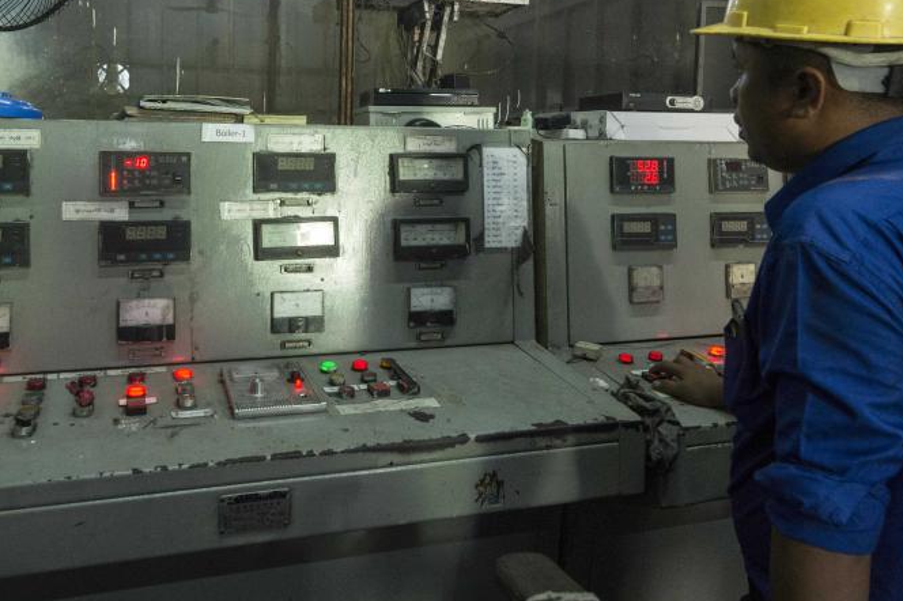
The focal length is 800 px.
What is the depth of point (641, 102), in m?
2.047
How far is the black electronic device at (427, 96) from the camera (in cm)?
200.6
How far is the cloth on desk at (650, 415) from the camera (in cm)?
137.0
